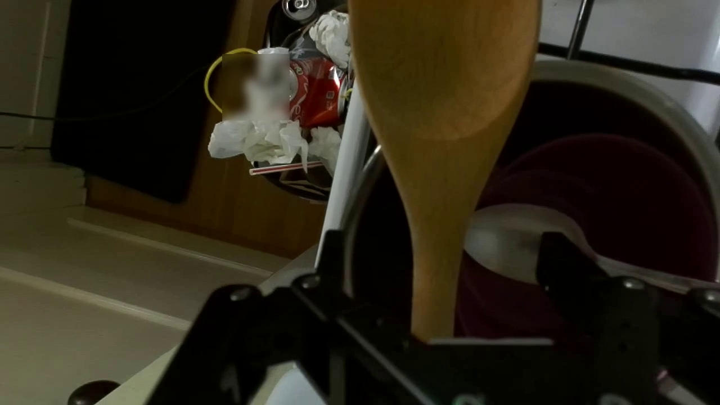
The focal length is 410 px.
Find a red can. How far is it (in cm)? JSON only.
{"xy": [318, 79], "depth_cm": 57.6}
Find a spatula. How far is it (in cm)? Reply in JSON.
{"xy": [441, 117], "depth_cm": 14.0}
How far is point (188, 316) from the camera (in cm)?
82.9
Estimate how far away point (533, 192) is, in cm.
19.9
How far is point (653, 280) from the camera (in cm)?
18.8
